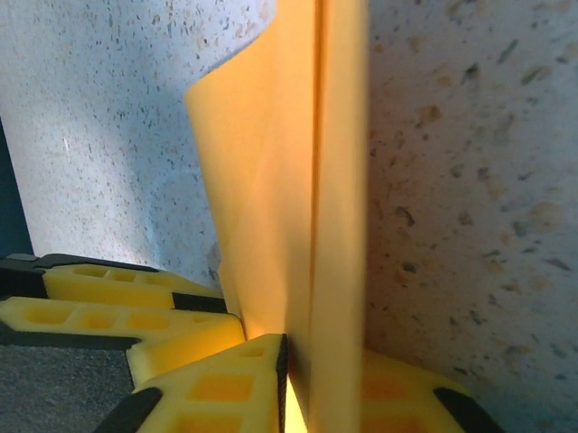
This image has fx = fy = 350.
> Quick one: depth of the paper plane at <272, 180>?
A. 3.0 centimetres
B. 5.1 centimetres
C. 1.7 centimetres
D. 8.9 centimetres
D.
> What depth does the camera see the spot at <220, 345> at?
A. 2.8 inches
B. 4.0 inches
B.
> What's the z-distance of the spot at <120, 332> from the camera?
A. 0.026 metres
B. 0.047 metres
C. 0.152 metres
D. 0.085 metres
D.
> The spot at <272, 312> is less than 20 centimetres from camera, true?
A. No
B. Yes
B.
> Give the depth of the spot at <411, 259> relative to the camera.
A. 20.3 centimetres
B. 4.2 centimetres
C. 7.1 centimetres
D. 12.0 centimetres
C.
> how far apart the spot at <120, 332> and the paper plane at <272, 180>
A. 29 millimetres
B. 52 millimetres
B.
